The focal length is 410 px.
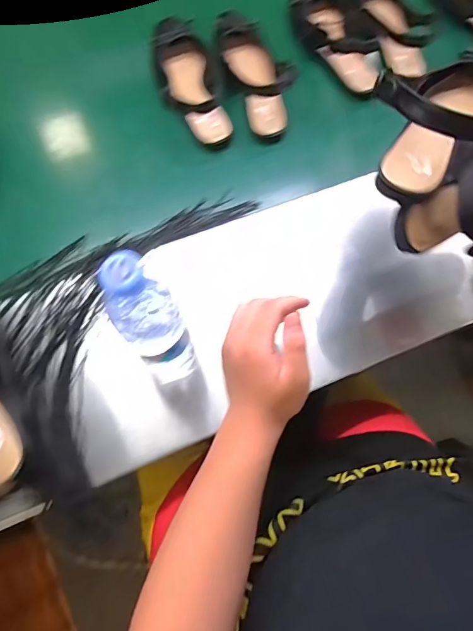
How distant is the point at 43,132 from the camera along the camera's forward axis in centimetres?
143.7

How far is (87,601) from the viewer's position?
1.059 metres

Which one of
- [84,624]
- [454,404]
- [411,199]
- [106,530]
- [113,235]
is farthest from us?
[454,404]

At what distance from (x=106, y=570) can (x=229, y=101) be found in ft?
3.873

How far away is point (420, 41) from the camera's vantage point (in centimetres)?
62.8

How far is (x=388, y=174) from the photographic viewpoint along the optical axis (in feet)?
1.171

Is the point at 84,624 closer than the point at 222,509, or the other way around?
the point at 222,509

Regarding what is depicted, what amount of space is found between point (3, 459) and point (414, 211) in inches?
17.38

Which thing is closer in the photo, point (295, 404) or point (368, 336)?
point (295, 404)

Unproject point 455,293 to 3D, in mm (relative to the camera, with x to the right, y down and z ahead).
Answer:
(304, -31, 567)

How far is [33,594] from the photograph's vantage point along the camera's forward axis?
2.882 feet

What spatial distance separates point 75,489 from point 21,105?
1388 millimetres

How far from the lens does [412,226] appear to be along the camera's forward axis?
0.370 meters

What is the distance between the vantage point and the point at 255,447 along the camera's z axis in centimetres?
40.0

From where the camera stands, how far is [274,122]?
0.624m

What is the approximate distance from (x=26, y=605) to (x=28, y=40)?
157.1 cm

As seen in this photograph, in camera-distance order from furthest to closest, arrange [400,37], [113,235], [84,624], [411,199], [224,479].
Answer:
[84,624] → [400,37] → [113,235] → [224,479] → [411,199]

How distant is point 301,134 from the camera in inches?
24.57

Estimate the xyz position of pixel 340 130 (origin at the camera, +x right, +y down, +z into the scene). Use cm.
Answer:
(15.5, -27.5, 60.7)

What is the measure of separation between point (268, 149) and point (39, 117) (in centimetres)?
115.6

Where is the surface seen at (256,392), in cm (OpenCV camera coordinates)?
(2.0, 7.4, 38.8)

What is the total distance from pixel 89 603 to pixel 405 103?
1.285 meters
